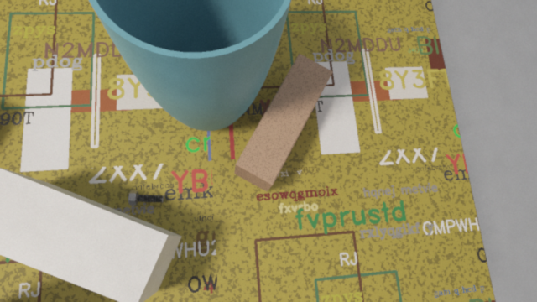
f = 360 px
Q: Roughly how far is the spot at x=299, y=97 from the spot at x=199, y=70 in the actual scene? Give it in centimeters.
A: 12.1 cm.
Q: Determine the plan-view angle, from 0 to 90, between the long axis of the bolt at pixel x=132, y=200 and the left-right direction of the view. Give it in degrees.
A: 2 deg.
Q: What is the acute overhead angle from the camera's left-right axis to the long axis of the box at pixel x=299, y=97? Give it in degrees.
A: 62 deg.
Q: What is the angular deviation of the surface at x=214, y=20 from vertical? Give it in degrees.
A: 8 deg.
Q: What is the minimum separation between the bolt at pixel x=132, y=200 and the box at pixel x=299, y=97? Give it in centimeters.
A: 5.6 cm.
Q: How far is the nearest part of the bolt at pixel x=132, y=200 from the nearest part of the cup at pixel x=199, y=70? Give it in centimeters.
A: 5.6 cm.
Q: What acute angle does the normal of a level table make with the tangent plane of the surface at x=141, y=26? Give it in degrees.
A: 4 deg.
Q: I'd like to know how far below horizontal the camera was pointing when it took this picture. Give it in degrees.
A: 75 deg.
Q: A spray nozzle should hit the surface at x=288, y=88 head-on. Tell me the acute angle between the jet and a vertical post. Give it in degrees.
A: 0 deg.
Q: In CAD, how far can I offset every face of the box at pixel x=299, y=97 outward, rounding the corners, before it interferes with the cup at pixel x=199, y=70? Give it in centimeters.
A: 1.2 cm.
